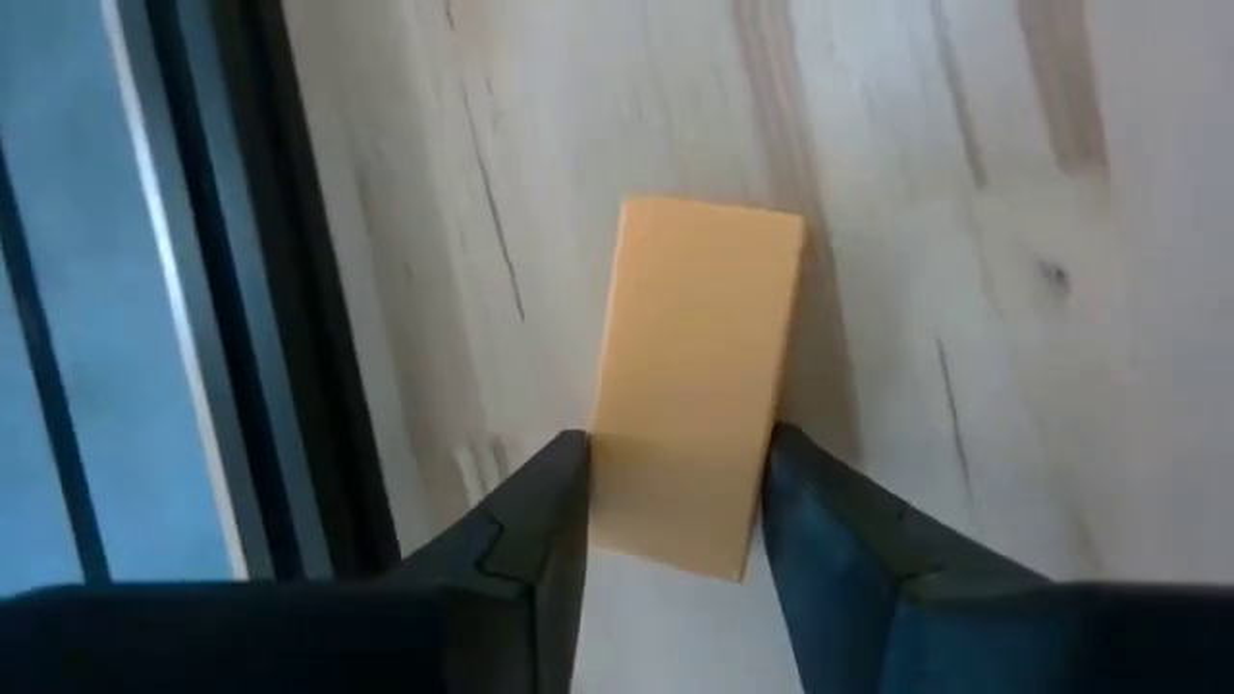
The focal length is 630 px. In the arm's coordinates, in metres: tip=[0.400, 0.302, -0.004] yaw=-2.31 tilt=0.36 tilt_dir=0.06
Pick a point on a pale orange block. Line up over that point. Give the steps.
Pale orange block: at (698, 367)
Going straight down, the gripper lands at: (679, 461)
Gap right in the image ≈ 0.005 m
Gap up in the image ≈ 0.018 m
Image right, in the arm's axes = (cos(yaw), sin(yaw)) = (cos(-2.31), sin(-2.31)) = (-0.674, -0.739)
Image up, in the arm's axes = (-sin(yaw), cos(yaw)) = (0.739, -0.674)
Move = gap right * image right + gap up * image up = 0.005 * (-0.674, -0.739) + 0.018 * (0.739, -0.674) = (0.010, -0.016) m
New position = tip + move = (0.400, 0.302) + (0.010, -0.016) = (0.410, 0.286) m
Length of the move = sqrt(0.010^2 + (-0.016)^2) = 0.019 m
Lined up before moving (within 0.02 m)? 0.019 < 0.02, so yes
